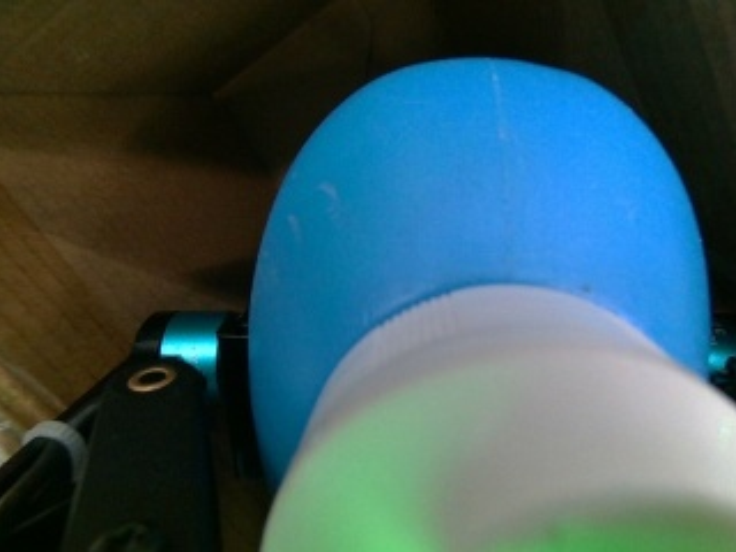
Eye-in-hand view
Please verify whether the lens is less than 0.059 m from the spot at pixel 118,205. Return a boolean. False
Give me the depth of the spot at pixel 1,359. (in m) The camera is 0.064 m from the spot at pixel 1,359.
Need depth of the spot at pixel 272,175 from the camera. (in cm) Close to 22.0 cm.
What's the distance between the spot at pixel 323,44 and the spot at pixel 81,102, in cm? Approximately 11.4 cm.
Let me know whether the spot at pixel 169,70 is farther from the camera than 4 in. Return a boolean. True
